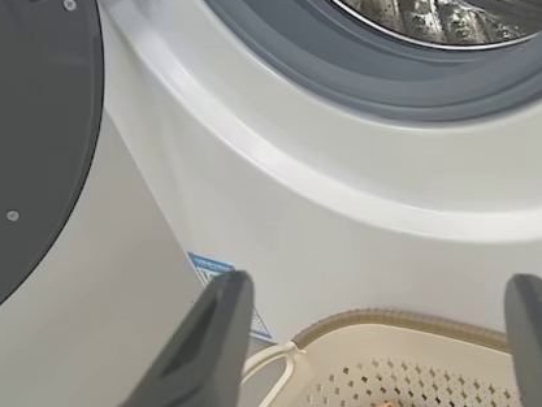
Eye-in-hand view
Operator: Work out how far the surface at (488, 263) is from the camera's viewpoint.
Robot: Seen from the camera, the surface at (488, 263) lies at a depth of 0.392m.
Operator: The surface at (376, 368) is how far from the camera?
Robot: Judging by eye, the surface at (376, 368) is 0.498m from the camera.
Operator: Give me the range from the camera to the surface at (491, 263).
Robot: From the viewpoint of this photo, the surface at (491, 263) is 0.389m away.
